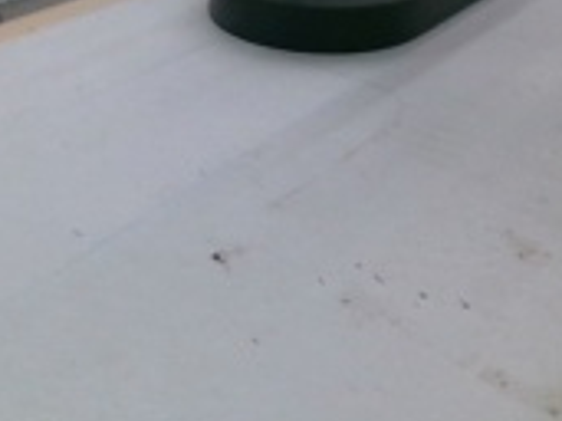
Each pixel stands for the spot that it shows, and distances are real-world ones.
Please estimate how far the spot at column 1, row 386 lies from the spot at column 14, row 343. From the spot at column 1, row 386 to the spot at column 14, row 343 it is 18 mm.
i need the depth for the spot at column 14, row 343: The spot at column 14, row 343 has a depth from the camera of 231 mm.
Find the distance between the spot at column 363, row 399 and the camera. The camera is separated from the spot at column 363, row 399 by 223 mm.
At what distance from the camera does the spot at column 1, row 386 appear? From the viewpoint of this photo, the spot at column 1, row 386 is 217 mm away.
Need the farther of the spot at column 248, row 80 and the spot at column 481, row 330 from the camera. Ranking the spot at column 248, row 80 and the spot at column 481, row 330 by depth, the farther comes out as the spot at column 248, row 80.
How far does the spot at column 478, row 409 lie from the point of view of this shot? The spot at column 478, row 409 appears at a camera distance of 223 mm.
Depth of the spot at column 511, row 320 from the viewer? Measured from the camera, the spot at column 511, row 320 is 255 mm away.
